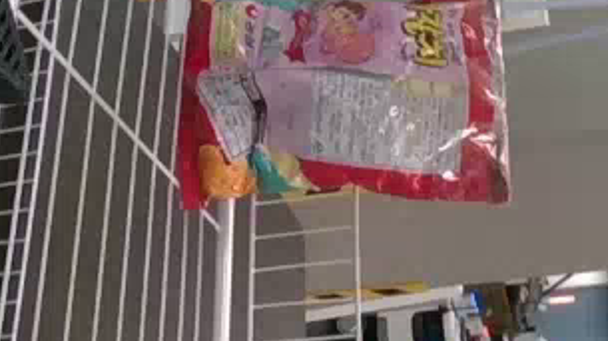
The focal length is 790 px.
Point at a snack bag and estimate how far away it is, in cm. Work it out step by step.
Position in the image: (307, 94)
Endpoints: (182, 90), (503, 84)
Size in the image = √((503 − 182)² + (90 − 84)²) = 321 px
Real size ≈ 21.0 cm
Depth = focal length × real size ÷ size in the image = 790 × 21.0 ÷ 321 = 51.7 cm
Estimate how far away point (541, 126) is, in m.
1.65
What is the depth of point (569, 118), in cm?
163.8
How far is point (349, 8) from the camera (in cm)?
51.7
